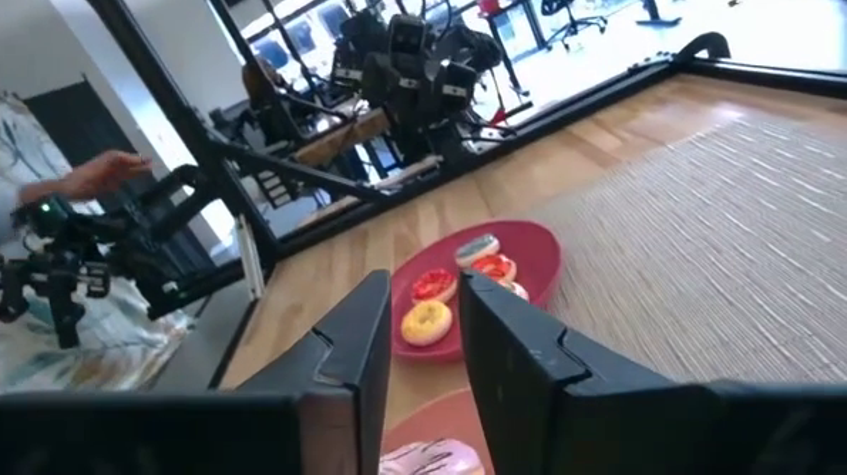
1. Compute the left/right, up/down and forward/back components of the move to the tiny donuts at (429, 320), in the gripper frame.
Right: 2.4 centimeters, then down: 17.9 centimeters, then forward: 26.8 centimeters.
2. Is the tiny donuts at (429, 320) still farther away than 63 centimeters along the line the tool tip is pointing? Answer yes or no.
No.
